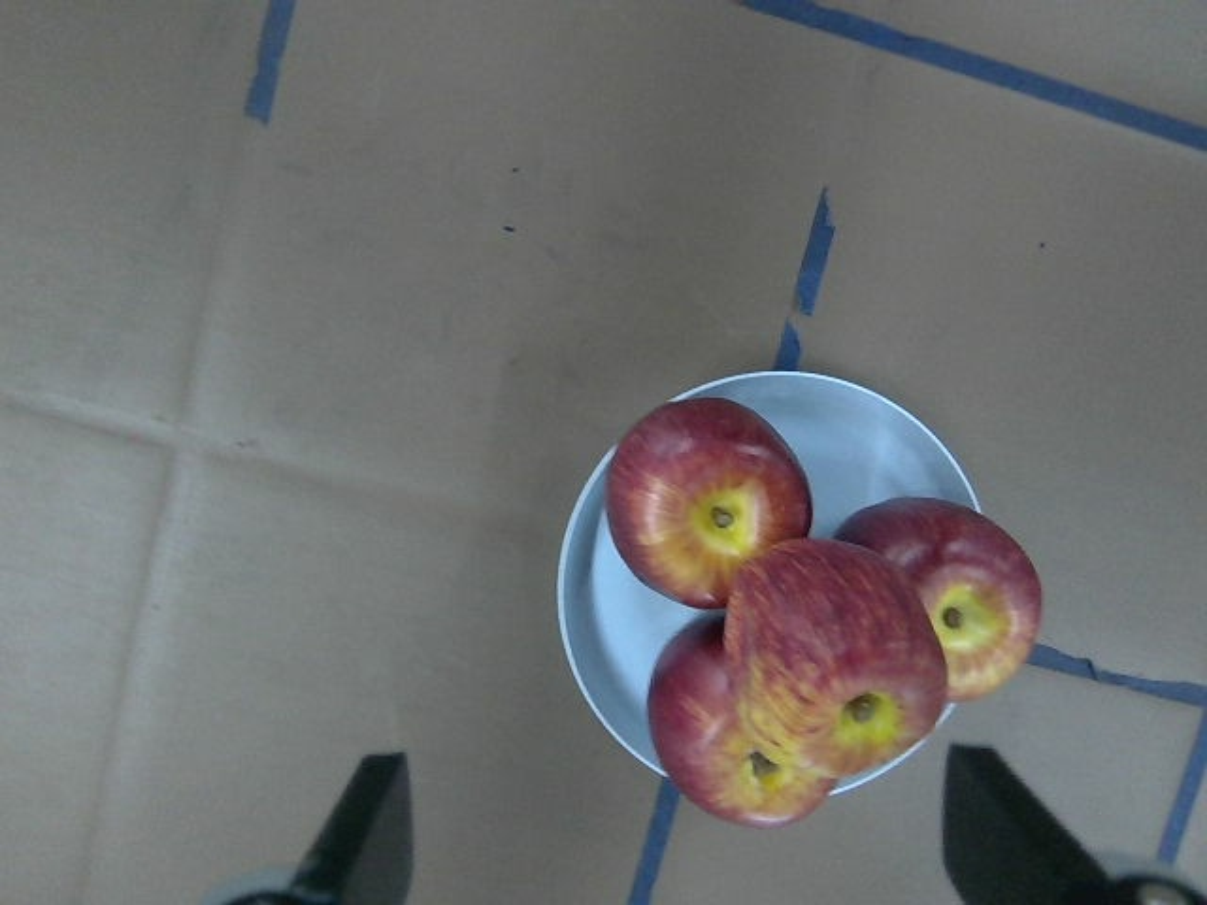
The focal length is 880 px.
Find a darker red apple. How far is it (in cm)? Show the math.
Location: (713, 762)
Opposite edges: (662, 653), (782, 822)
Size in pixels = sqrt((782 - 662)^2 + (822 - 653)^2) = 207 px
Actual size: about 7.6 cm
Depth = focal length * actual size / size in pixels = 880 * 7.6 / 207 = 32.3 cm
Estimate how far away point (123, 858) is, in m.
0.38
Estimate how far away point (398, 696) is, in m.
0.38
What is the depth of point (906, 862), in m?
0.40
